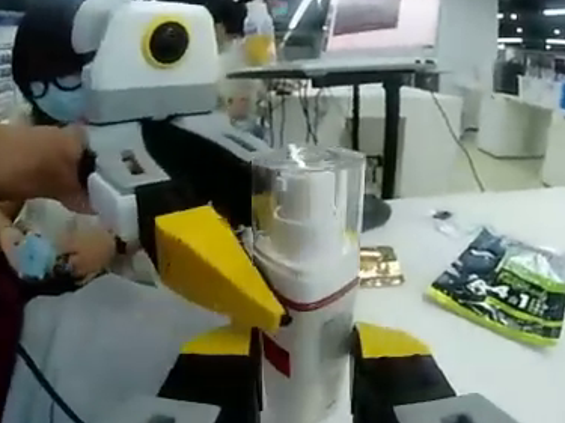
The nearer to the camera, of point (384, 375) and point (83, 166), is point (384, 375).
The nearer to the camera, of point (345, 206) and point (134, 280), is point (345, 206).
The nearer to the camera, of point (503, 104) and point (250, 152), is point (250, 152).
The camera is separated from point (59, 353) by 19 cm.
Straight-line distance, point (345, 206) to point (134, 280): 26 cm.
